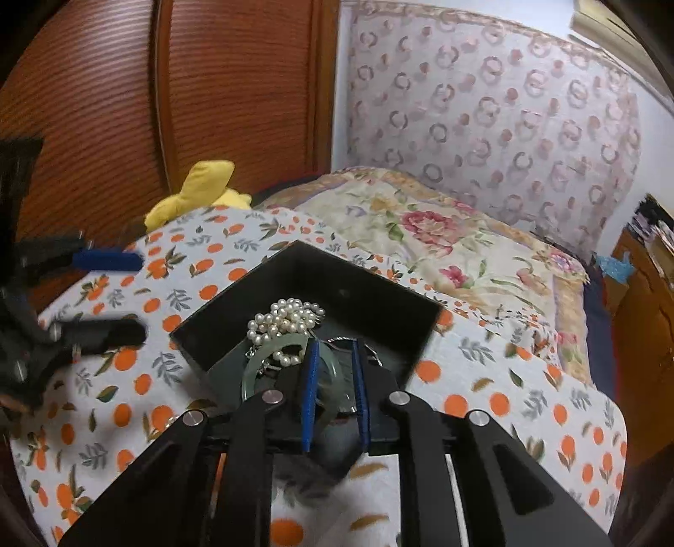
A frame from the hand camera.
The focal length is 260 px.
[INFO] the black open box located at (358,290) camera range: 19.4 cm
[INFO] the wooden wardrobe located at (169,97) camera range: 49.0 cm
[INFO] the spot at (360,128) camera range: 185.8 cm
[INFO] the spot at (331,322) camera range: 21.9 cm
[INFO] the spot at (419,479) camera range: 4.6 cm
